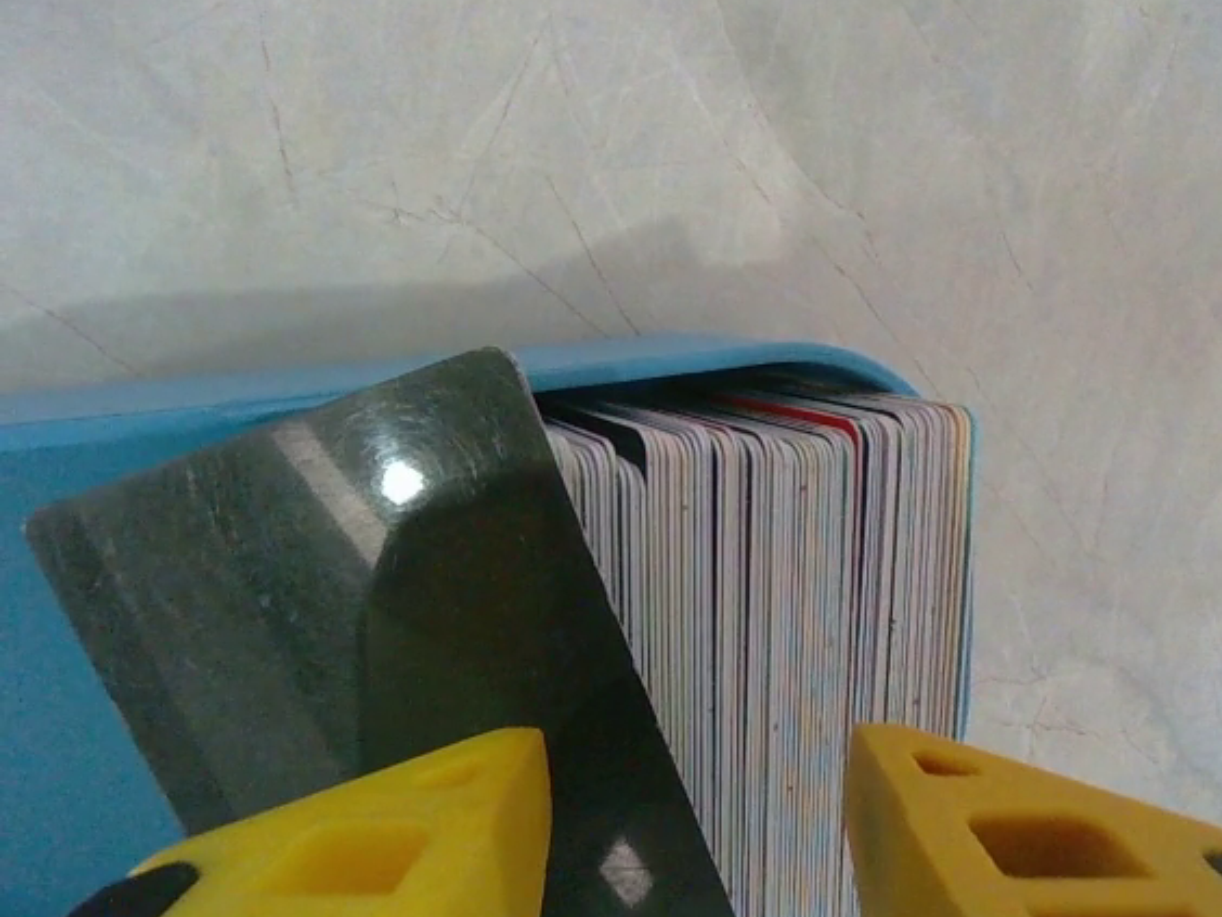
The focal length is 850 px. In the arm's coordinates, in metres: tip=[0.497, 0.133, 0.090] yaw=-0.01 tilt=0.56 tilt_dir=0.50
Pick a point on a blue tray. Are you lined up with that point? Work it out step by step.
Blue tray: at (83, 809)
Where the gripper would land: (684, 763)
Gap right in the picture: about -0.068 m
Gap up in the picture: about -0.024 m
Picture right, in the arm's axes = (cos(yaw), sin(yaw)) = (cos(-0.01), sin(-0.01)) = (1.000, -0.010)
Picture up, in the arm's axes = (-sin(yaw), cos(yaw)) = (0.010, 1.000)
Move = gap right * picture right + gap up * picture up = -0.068 * (1.000, -0.010) + (-0.024) * (0.010, 1.000) = (-0.068, -0.023) m
Target = tip + move = (0.497, 0.133) + (-0.068, -0.023) = (0.429, 0.110) m
Length of the move = sqrt((-0.068)^2 + (-0.023)^2) = 0.072 m
Lined up (within 0.02 m)? 0.072 >= 0.02, so no
